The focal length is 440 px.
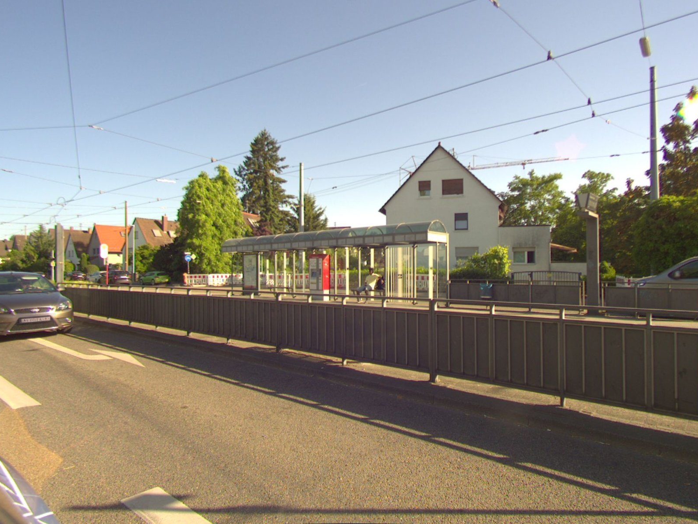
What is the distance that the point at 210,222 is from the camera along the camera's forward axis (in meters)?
45.5

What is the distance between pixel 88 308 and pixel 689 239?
22843 mm

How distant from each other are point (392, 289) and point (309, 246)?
3.95m

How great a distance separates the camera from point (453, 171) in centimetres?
3581

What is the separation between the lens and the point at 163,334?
9336 millimetres

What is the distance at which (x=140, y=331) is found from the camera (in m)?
9.90

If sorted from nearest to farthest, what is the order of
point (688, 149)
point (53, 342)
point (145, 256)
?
1. point (53, 342)
2. point (688, 149)
3. point (145, 256)

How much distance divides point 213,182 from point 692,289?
4664 cm

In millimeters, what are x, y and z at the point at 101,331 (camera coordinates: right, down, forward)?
(-6079, 1653, 10766)

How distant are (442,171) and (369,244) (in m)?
22.2

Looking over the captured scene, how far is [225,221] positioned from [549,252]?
1273 inches

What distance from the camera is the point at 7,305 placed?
9.61m

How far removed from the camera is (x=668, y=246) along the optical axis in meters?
18.6

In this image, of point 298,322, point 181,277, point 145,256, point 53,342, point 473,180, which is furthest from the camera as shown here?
point 145,256

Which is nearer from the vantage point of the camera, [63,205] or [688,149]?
[688,149]

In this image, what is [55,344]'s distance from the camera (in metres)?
8.90

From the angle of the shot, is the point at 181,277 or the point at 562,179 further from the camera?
the point at 562,179

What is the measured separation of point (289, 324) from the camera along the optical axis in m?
6.80

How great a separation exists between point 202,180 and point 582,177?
40.3 meters

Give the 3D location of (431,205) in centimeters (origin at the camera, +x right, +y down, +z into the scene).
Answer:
(692, -461, 3631)

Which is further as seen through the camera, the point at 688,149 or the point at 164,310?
the point at 688,149

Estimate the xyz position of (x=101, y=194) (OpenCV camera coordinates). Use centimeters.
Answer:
(-1206, -318, 2134)

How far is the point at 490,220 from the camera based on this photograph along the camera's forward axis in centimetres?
3489
